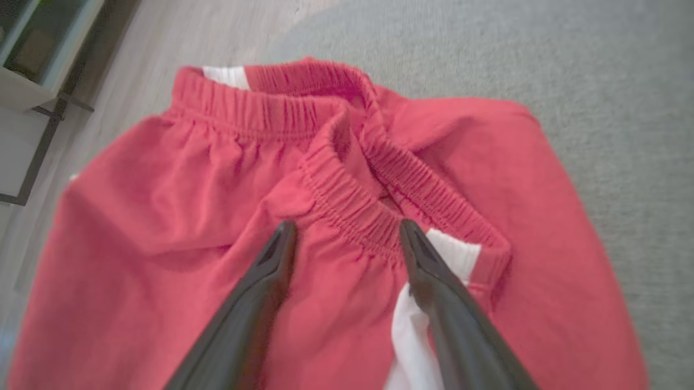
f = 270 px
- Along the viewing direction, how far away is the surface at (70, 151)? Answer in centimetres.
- Its depth is about 128.4 cm.
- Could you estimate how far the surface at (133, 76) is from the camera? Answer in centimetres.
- About 123.5 cm from the camera.
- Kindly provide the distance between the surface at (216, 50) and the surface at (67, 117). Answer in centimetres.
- Looks like 117.4 cm.
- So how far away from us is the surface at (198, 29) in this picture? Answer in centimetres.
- It's 112.2 cm away.
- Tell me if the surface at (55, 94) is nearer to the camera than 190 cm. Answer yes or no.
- Yes.
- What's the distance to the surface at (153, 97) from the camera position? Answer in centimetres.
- Around 110.1 cm.
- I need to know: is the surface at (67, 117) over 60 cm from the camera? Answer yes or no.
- Yes.
